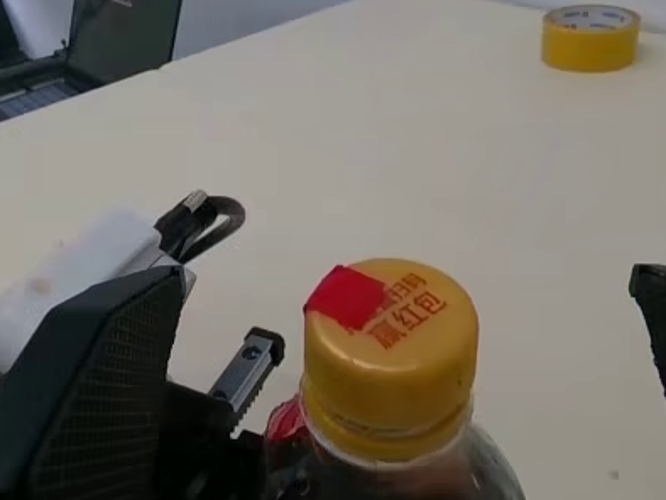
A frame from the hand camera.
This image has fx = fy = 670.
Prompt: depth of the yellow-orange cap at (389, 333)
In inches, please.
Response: 4 inches

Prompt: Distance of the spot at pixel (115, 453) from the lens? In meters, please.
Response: 0.08 meters

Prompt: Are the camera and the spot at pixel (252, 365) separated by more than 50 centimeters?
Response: no

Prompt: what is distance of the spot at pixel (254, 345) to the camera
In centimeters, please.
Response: 25 centimeters

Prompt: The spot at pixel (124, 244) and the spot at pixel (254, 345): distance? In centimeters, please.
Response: 11 centimeters

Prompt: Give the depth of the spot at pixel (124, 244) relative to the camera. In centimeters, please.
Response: 16 centimeters

